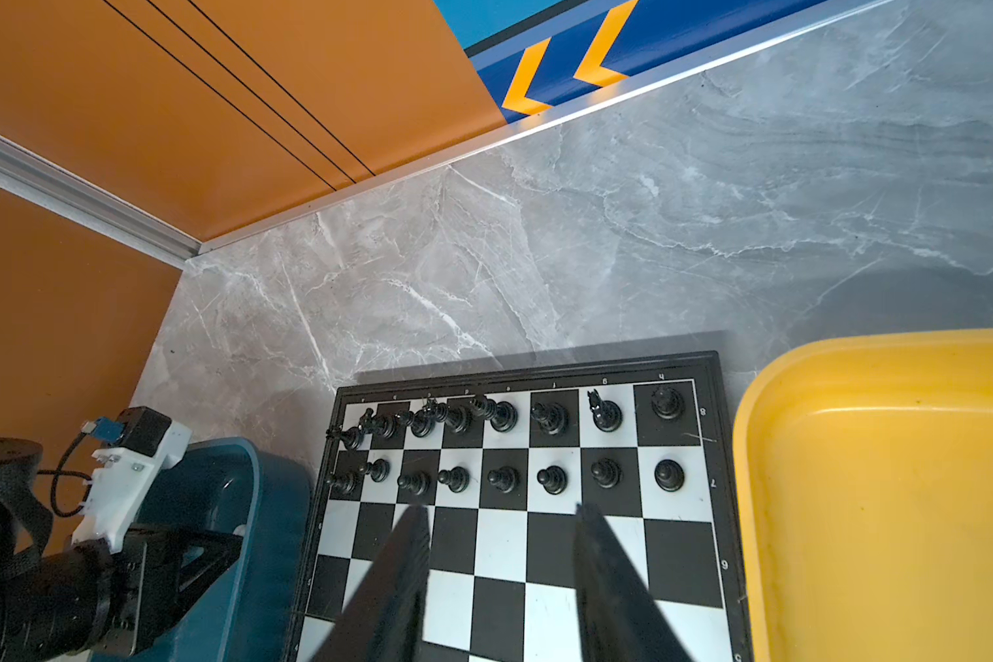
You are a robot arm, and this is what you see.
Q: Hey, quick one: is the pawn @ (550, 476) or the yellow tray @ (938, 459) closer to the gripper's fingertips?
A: The pawn
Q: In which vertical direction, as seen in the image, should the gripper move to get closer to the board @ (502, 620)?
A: Down
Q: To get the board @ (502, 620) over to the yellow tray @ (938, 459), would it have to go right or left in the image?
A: Right
